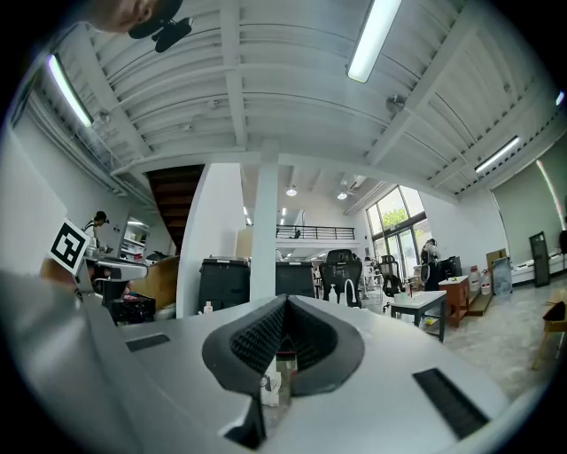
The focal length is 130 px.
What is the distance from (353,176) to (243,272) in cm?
613.3

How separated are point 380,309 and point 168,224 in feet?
17.580

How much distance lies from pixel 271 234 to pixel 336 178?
6574 millimetres

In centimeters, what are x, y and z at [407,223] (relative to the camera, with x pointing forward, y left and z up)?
(453.0, -508.4, 23.5)

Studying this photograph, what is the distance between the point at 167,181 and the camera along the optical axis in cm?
193.5

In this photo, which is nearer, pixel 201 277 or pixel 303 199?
pixel 201 277

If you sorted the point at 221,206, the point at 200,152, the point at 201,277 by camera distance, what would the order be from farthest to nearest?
the point at 221,206, the point at 200,152, the point at 201,277

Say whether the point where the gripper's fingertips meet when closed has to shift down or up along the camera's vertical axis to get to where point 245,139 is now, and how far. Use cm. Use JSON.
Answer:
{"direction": "up", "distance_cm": 121.4}

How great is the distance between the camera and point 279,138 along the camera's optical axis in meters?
1.671

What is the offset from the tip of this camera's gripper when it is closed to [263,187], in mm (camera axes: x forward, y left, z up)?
(1276, 236, 490)

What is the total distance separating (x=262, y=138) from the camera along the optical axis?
5.467ft

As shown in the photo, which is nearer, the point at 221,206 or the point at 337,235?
the point at 221,206

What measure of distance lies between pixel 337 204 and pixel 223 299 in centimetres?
786.0

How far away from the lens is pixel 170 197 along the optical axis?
84.32 inches

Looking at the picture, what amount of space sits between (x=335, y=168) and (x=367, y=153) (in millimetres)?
631

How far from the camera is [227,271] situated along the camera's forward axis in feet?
4.369

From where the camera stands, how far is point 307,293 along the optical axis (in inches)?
55.60

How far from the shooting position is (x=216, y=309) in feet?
3.898

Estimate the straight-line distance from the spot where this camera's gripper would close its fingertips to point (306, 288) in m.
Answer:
1.482

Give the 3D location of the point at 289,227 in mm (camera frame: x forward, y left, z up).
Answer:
(7396, -158, 60)

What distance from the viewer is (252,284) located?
106.7 cm

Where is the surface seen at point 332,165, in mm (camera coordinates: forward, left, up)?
(1821, -684, 935)

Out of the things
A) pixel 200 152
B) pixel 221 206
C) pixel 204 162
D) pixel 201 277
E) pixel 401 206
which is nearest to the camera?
pixel 201 277

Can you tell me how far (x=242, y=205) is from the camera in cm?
391.8

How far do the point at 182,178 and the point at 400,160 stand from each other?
387.9cm

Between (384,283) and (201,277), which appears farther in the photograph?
(384,283)

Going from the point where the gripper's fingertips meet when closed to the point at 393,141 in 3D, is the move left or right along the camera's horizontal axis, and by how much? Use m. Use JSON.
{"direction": "right", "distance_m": 1.454}
